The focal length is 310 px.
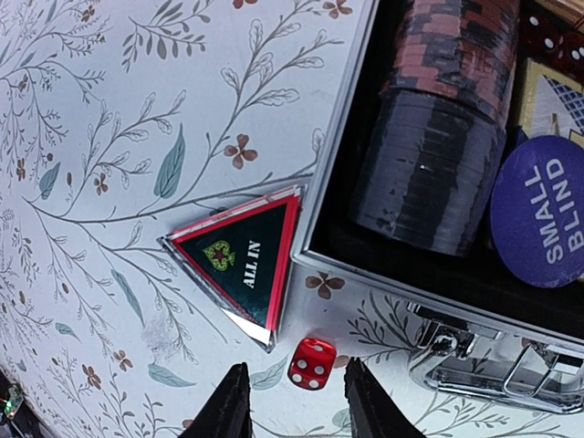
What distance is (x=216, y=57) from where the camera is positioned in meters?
0.126

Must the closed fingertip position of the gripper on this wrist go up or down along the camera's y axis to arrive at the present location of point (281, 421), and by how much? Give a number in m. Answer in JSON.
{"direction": "down", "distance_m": 0.046}

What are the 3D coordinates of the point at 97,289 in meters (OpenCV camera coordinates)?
(-0.114, 0.042, 0.153)

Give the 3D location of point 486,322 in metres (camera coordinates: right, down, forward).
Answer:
(0.056, 0.030, 0.075)

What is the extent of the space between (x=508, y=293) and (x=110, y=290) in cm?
18.2

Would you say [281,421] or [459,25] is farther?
[281,421]

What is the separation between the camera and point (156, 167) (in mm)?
137

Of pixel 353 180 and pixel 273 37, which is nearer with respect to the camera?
pixel 353 180

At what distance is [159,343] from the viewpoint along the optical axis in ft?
0.470

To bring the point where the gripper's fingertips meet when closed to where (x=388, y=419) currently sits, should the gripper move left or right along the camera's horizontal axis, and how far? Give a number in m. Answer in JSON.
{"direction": "right", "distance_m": 0.020}

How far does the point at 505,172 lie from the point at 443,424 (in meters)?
0.113

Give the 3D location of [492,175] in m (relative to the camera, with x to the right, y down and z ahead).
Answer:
(0.052, -0.011, 0.070)

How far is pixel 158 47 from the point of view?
0.441ft

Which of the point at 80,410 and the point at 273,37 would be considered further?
the point at 80,410

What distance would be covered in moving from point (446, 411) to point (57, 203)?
0.801 ft

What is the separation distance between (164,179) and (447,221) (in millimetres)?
119

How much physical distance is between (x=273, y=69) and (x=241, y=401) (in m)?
0.121

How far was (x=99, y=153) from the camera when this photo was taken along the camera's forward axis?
0.147 meters

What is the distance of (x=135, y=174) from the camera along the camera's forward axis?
140 mm

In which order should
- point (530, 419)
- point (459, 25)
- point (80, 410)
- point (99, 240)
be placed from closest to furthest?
1. point (459, 25)
2. point (530, 419)
3. point (99, 240)
4. point (80, 410)

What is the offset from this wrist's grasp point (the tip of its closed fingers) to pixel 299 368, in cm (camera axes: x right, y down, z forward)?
(0.1, 0.5, 1.5)

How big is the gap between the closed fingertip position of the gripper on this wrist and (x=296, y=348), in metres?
0.031

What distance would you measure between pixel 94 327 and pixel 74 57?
17.7 cm

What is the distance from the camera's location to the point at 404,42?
0.238 feet

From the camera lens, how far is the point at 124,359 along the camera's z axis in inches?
5.98

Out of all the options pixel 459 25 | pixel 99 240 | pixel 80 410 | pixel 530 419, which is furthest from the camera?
pixel 80 410

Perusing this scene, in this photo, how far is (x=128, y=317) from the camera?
0.485 ft
